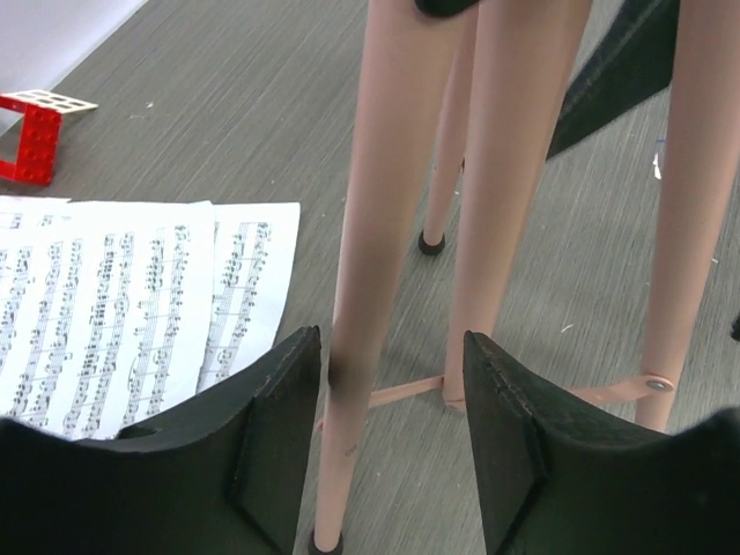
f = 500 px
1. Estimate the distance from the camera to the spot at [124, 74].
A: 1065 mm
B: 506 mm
B
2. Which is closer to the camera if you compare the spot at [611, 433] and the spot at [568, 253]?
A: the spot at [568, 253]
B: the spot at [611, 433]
B
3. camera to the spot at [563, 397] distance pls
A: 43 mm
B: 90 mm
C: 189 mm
B
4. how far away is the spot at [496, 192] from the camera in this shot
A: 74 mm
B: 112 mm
B
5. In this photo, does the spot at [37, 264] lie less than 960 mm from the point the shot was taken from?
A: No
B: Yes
B
